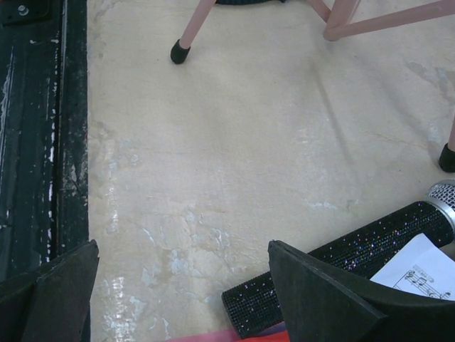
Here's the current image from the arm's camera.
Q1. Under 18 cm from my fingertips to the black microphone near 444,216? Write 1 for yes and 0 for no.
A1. 0

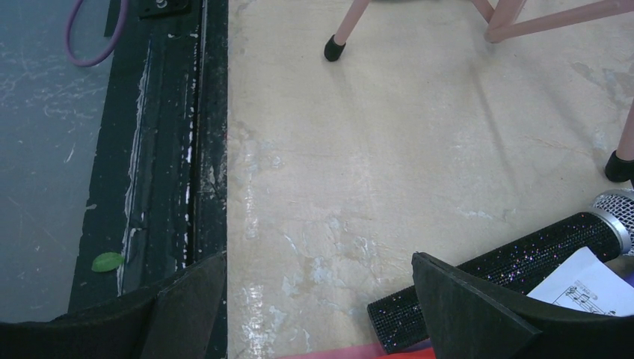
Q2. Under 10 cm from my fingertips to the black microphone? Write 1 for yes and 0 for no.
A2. 0

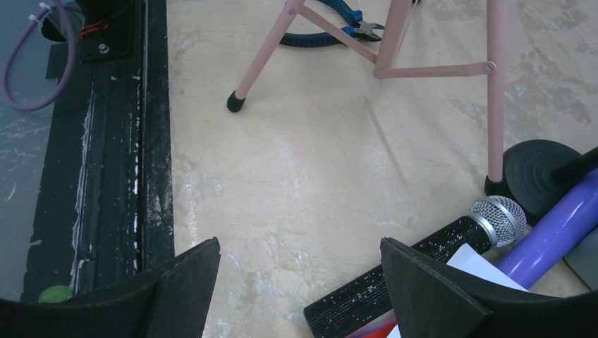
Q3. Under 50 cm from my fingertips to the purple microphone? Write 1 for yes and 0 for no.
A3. 1

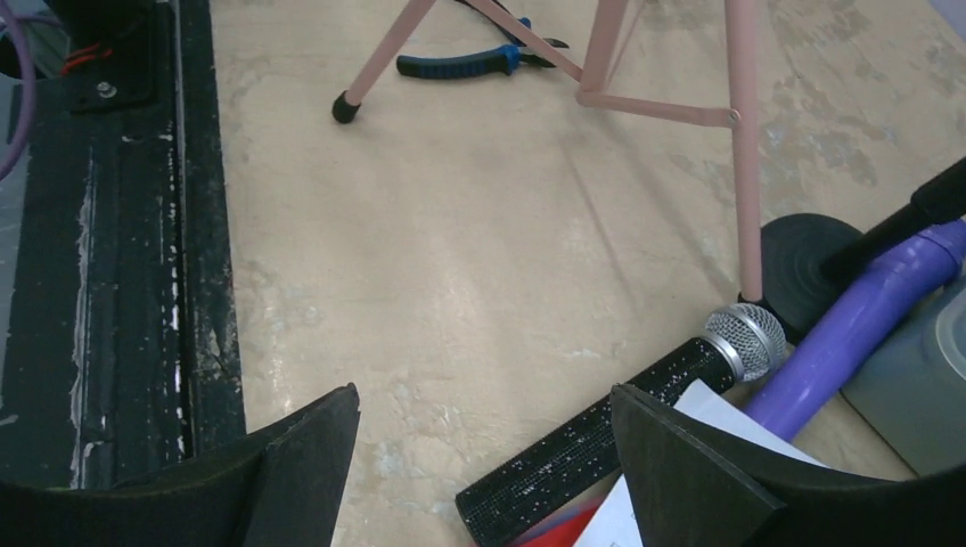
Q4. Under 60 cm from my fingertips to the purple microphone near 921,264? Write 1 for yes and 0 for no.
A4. 1

